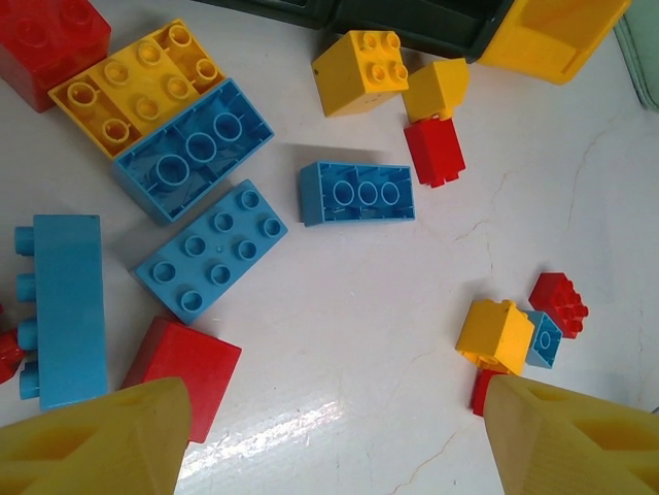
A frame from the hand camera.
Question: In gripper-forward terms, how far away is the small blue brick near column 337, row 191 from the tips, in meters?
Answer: 0.140 meters

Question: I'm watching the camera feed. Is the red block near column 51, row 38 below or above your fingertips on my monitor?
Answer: above

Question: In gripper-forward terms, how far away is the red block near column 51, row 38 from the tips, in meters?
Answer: 0.078 meters

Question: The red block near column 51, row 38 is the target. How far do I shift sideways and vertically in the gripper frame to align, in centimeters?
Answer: 9.3 centimeters to the left, then 7.6 centimeters up

